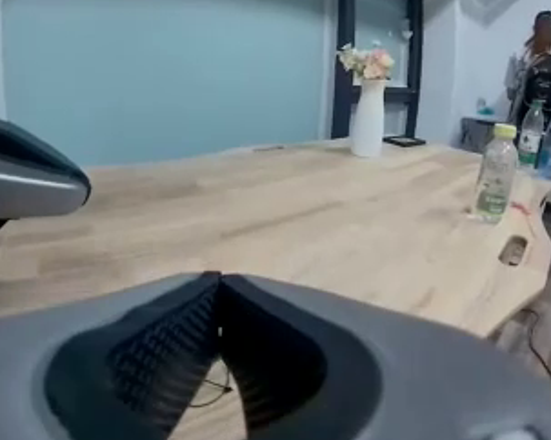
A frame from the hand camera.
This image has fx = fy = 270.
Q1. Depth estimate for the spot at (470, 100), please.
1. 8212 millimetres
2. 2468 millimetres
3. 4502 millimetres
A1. 2

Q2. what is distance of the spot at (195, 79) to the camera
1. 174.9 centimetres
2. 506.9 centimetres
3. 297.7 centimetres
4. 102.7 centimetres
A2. 4

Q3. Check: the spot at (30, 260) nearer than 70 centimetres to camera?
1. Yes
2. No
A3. 1

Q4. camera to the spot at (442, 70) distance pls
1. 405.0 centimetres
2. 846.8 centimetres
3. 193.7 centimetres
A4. 3

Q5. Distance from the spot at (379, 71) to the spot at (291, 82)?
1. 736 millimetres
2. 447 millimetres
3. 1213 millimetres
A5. 1

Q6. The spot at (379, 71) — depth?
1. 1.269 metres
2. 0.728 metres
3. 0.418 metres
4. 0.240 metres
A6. 2

